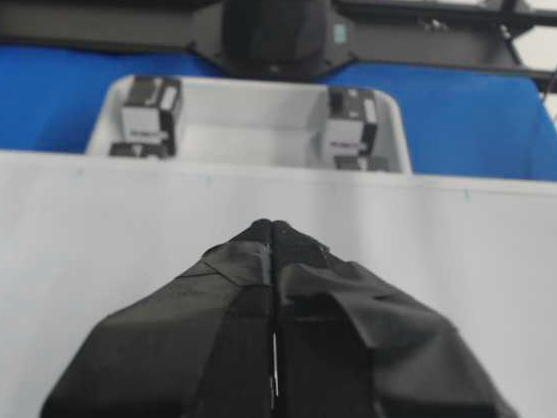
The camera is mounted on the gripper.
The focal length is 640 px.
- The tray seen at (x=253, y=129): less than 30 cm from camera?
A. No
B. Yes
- A.
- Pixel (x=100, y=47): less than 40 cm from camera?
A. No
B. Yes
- A.
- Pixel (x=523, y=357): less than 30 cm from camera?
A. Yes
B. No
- B.
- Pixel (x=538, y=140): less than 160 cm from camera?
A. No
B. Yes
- B.
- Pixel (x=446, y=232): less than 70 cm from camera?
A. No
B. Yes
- B.
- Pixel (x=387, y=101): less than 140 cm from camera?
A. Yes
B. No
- A.
